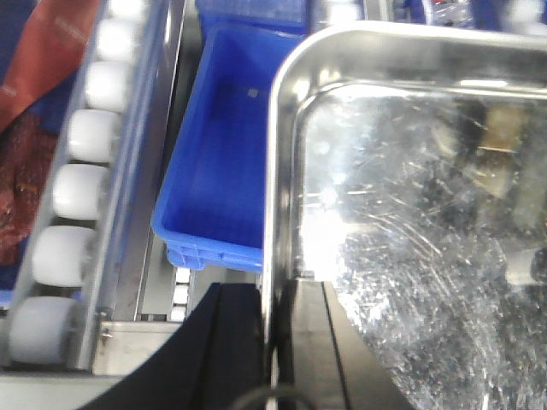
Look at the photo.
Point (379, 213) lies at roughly 5.5 in from the camera.
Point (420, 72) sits 6.0 in from the camera.
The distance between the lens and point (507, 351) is 5.2 in.
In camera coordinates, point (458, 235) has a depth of 5.5 in.
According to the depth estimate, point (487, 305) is 5.3 in from the camera.
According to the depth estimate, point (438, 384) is 5.1 in from the camera.
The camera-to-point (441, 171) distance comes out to 5.7 in.
